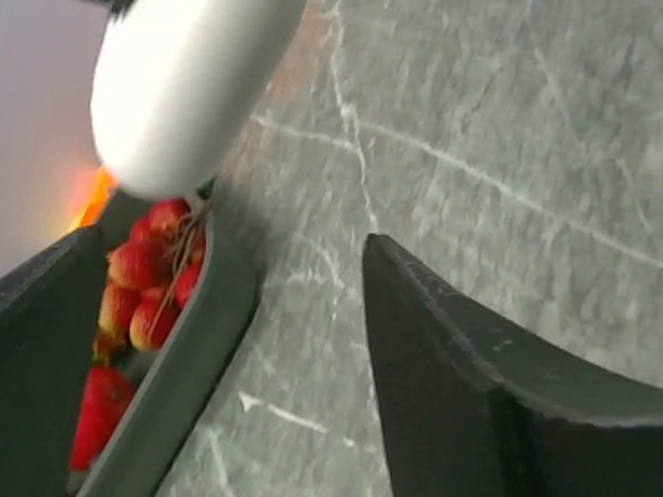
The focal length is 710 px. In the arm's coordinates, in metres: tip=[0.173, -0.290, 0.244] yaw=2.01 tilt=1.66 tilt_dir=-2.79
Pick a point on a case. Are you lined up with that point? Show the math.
Case: pixel (201, 17)
Spot straight below the gripper: (233, 249)
Offset right in the picture: about 0.040 m (measured parallel to the ground, though from here the point appears left of the landing spot)
Offset up in the picture: about -0.002 m
Picture right, in the arm's axes = (cos(yaw), sin(yaw)) = (cos(2.01), sin(2.01)) = (-0.425, 0.905)
Picture up, in the arm's axes = (-sin(yaw), cos(yaw)) = (-0.905, -0.425)
Move = offset right * picture right + offset up * picture up = 0.040 * (-0.425, 0.905) + (-0.002) * (-0.905, -0.425) = (-0.015, 0.037) m
Goal = tip + move = (0.173, -0.290) + (-0.015, 0.037) = (0.158, -0.253) m
Length of the move = sqrt((-0.015)^2 + 0.037^2) = 0.040 m
Lined up (within 0.02 m)? 0.040 >= 0.02, so no
